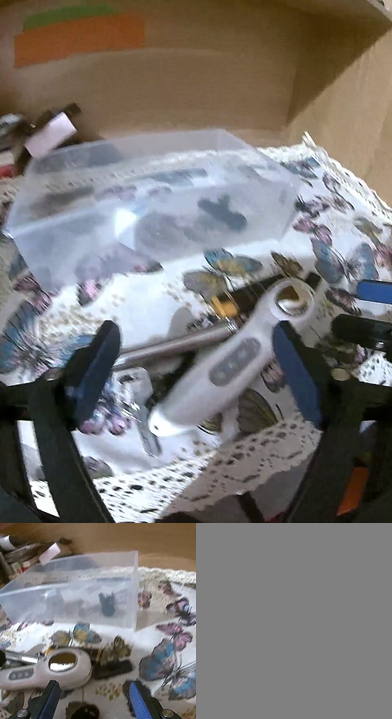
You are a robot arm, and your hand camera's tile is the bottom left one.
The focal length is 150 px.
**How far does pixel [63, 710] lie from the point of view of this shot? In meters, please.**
0.13 m

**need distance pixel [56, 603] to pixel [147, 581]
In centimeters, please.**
21 cm

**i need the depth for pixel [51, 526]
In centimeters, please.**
39 cm

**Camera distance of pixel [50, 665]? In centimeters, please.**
14 cm

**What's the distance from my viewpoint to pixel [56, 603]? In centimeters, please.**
22 cm

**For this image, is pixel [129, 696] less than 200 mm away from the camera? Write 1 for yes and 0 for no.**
1

